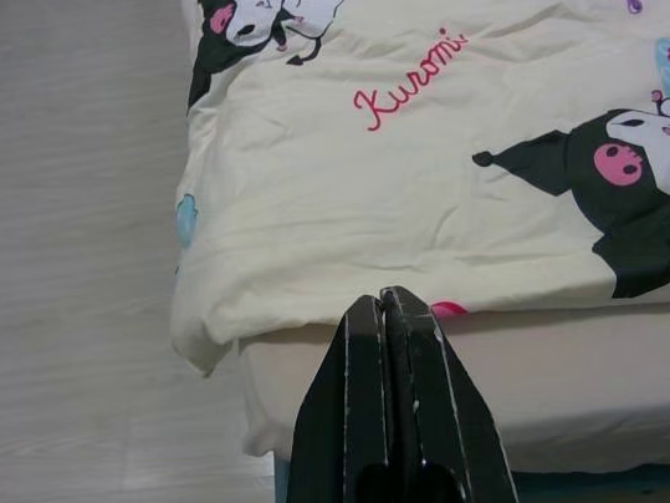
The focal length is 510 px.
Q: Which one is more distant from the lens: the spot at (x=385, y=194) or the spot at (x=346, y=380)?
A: The spot at (x=385, y=194)
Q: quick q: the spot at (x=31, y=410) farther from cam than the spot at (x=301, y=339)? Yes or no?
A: Yes
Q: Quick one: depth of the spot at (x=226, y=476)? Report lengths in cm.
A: Approx. 82.0 cm
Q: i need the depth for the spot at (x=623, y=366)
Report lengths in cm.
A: Approx. 38.9 cm
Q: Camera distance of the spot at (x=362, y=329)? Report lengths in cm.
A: Approx. 8.8 cm
